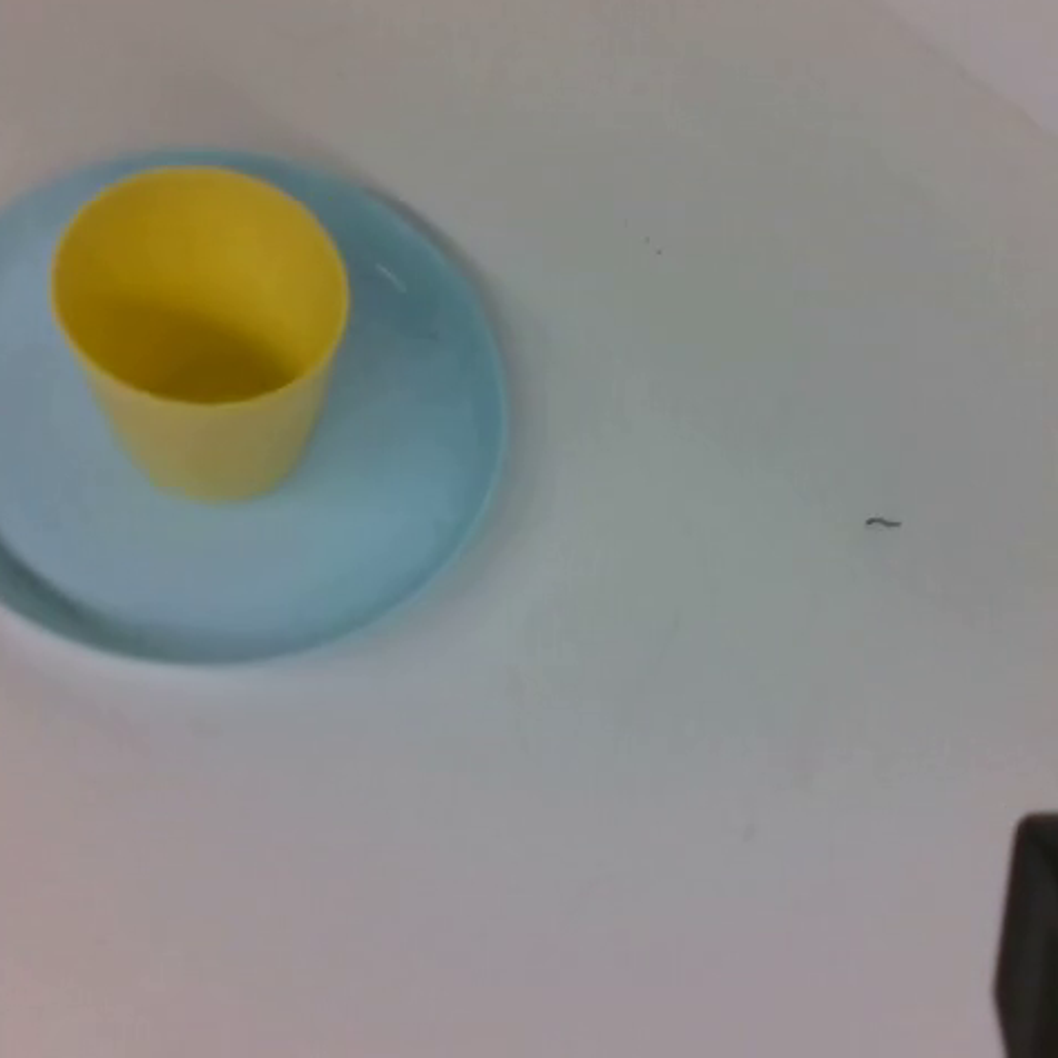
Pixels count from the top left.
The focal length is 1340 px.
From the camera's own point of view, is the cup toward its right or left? Left
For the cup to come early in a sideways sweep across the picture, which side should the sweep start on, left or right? Left
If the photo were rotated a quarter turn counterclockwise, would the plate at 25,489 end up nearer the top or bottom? Bottom
